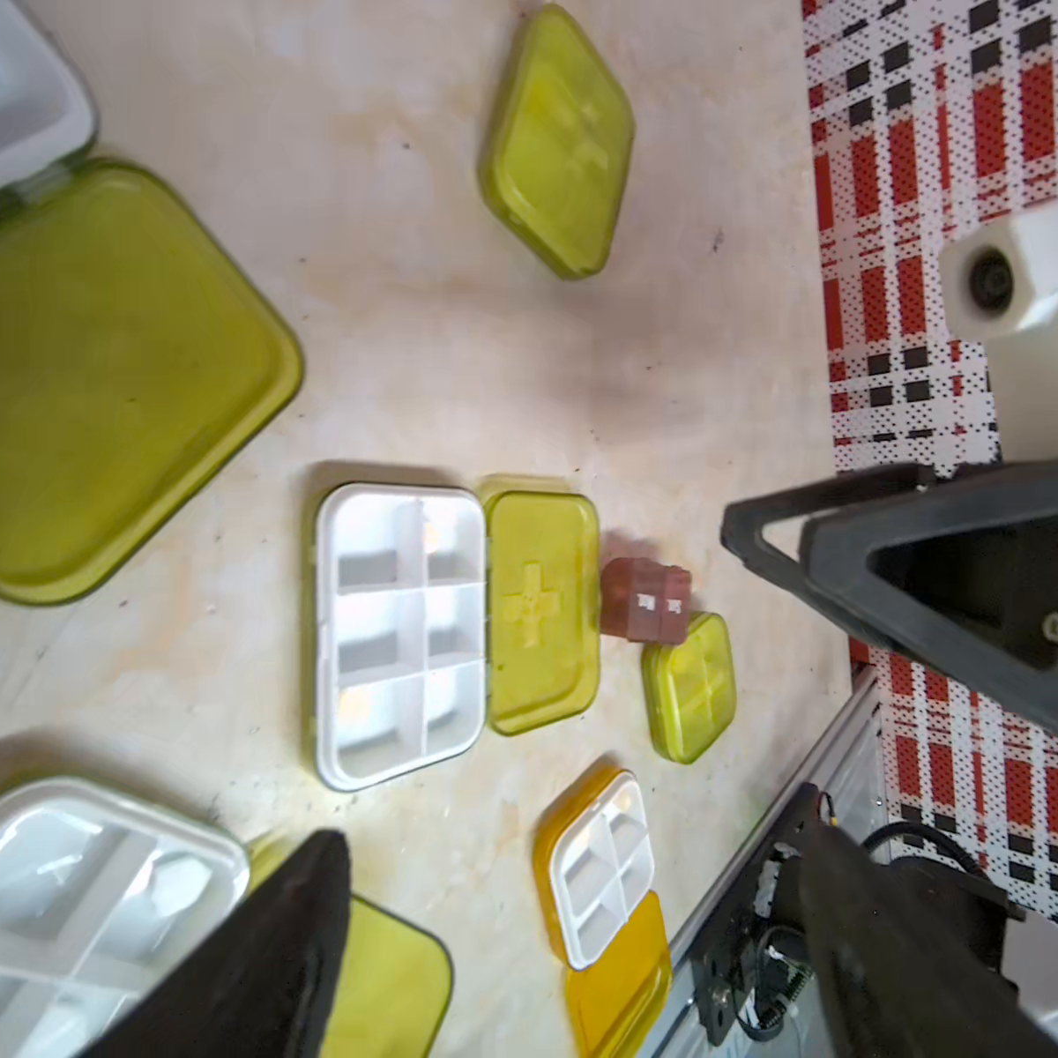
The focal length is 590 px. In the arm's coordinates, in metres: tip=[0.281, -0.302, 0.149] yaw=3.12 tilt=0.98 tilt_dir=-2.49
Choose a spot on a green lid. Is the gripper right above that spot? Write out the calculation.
Green lid: pixel (38, 387)
Where the gripper would land: (240, 720)
Offset right in the picture ≈ -0.052 m
Offset up in the picture ≈ 0.086 m
Picture right, in the arm's axes = (cos(yaw), sin(yaw)) = (cos(3.12), sin(3.12)) = (-1.000, 0.022)
Picture up, in the arm's axes = (-sin(yaw), cos(yaw)) = (-0.022, -1.000)
Move = offset right × picture right + offset up × picture up = -0.052 × (-1.000, 0.022) + 0.086 × (-0.022, -1.000) = (0.050, -0.087) m
Goal = tip + move = (0.281, -0.302) + (0.050, -0.087) = (0.331, -0.389) m
Distance to move = √(0.050² + (-0.087)²) = 0.100 m
Lined up (within 0.02 m)? 0.100 ≥ 0.02, so no
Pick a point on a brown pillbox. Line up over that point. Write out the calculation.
Brown pillbox: pixel (644, 589)
Where the gripper would land: (240, 720)
Offset right in the picture ≈ 0.180 m
Offset up in the picture ≈ 0.034 m
Picture right, in the arm's axes = (cos(yaw), sin(yaw)) = (cos(3.12), sin(3.12)) = (-1.000, 0.022)
Picture up, in the arm's axes = (-sin(yaw), cos(yaw)) = (-0.022, -1.000)
Move = offset right × picture right + offset up × picture up = 0.180 × (-1.000, 0.022) + 0.034 × (-0.022, -1.000) = (-0.181, -0.030) m
Goal = tip + move = (0.281, -0.302) + (-0.181, -0.030) = (0.100, -0.332) m
Distance to move = √((-0.181)² + (-0.030)²) = 0.183 m
Already lined up (within 0.02 m)? 0.183 ≥ 0.02, so no
